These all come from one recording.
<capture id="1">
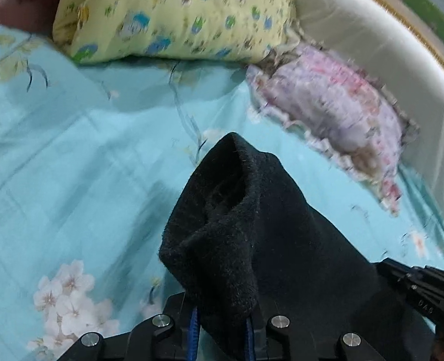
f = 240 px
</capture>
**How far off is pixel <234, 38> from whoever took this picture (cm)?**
32.9 cm

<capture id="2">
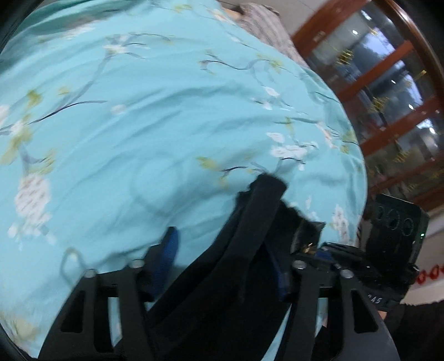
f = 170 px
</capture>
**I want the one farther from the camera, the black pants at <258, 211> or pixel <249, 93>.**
Pixel <249, 93>

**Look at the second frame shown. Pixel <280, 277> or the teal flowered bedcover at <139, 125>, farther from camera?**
The teal flowered bedcover at <139, 125>

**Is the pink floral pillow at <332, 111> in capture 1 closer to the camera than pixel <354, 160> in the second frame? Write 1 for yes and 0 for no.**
0

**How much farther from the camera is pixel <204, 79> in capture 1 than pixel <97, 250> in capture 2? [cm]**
26.4 cm

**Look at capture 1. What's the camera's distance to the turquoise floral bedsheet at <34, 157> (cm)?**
12.0 cm

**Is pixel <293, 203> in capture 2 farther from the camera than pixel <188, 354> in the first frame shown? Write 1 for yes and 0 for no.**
1

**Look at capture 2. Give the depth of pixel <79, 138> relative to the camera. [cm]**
9.4 cm

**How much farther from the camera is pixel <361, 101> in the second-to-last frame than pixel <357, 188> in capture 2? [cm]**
19.8 cm

